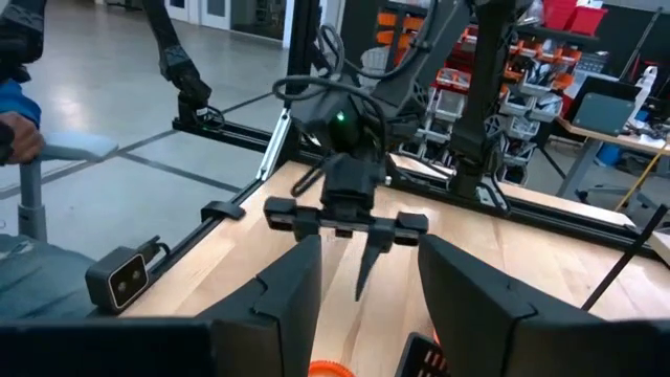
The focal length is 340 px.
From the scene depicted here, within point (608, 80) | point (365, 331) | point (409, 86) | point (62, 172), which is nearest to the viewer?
point (365, 331)

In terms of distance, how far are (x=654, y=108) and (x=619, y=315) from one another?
259.4 centimetres

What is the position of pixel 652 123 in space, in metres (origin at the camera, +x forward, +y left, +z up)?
(2.221, -2.093, 0.454)

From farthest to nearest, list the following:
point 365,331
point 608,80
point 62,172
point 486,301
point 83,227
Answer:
1. point 62,172
2. point 608,80
3. point 83,227
4. point 365,331
5. point 486,301

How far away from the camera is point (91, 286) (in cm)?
32.0

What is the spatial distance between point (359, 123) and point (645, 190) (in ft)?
11.66

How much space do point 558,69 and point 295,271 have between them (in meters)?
2.32

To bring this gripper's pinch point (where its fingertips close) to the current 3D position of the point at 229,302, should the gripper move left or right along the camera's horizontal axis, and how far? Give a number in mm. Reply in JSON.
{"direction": "left", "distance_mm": 31}

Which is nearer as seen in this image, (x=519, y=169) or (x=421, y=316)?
(x=421, y=316)

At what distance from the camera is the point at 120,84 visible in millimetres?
3376

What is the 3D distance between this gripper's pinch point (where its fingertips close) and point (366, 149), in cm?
29.4

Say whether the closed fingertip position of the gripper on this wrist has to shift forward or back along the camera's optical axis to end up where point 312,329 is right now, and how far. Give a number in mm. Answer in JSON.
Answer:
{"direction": "back", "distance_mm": 21}

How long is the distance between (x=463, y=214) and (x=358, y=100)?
0.38 meters

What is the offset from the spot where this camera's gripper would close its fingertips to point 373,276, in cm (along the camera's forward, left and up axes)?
(34.3, -3.8, -9.6)

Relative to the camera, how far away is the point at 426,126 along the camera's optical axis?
7.304ft

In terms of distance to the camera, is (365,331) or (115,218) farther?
(115,218)

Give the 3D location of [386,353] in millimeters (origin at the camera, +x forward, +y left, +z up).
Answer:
(353, -52, -169)

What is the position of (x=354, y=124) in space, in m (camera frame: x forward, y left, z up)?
(0.374, -0.019, 0.074)

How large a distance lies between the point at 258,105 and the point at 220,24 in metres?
2.78

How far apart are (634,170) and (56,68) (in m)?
5.77

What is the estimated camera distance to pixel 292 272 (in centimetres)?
7.7

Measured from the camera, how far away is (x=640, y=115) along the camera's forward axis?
7.358 ft

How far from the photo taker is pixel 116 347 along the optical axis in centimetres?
3.5

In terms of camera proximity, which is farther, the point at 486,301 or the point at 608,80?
the point at 608,80

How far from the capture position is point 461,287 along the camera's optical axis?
76 mm

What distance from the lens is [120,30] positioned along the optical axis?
5300 mm

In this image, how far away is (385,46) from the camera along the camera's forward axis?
2.62 m
